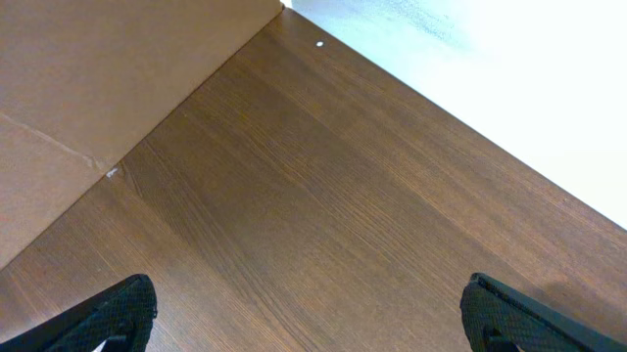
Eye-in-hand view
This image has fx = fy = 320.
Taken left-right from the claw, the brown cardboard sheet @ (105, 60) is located ten inches to the left.
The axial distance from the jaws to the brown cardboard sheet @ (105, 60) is fourteen inches.
